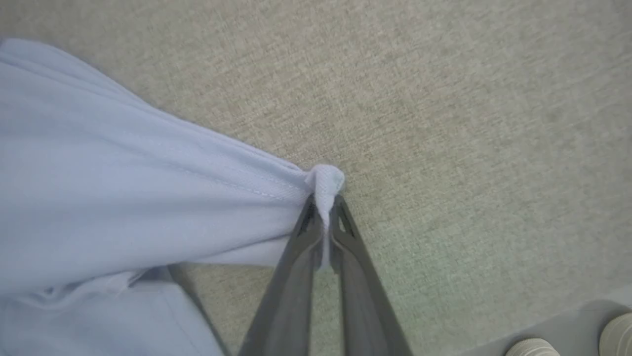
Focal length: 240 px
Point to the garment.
(148,198)
